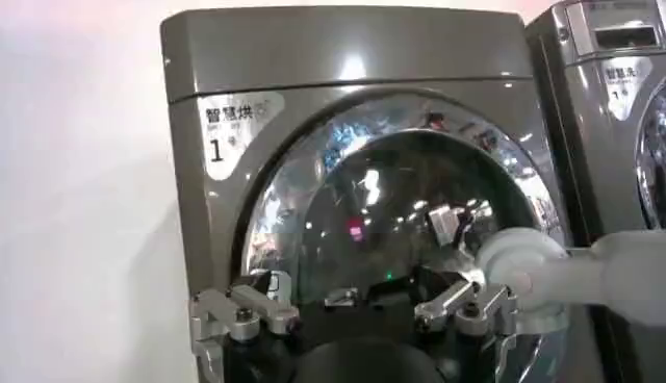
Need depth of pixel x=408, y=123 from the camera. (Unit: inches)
22.7 in.
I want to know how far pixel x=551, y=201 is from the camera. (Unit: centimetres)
62.5 cm.
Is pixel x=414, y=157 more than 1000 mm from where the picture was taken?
No.
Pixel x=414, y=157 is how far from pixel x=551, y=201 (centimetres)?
26.7 cm.
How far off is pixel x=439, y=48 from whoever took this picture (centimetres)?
62.0 cm.
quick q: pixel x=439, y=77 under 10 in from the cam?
No.
